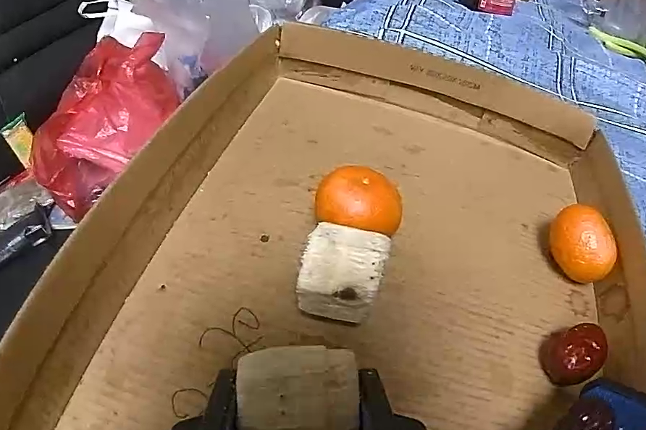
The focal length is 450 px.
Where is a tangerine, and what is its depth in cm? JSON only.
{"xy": [358, 200], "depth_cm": 15.8}
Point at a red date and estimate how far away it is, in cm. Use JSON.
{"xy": [575, 353], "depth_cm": 13.8}
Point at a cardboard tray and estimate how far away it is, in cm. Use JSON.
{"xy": [98, 241], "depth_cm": 13.3}
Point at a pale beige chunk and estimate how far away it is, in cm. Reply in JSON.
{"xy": [297, 407], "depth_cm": 9.9}
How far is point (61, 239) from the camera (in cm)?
60.6
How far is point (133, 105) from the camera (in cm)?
52.7
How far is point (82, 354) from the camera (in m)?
0.132
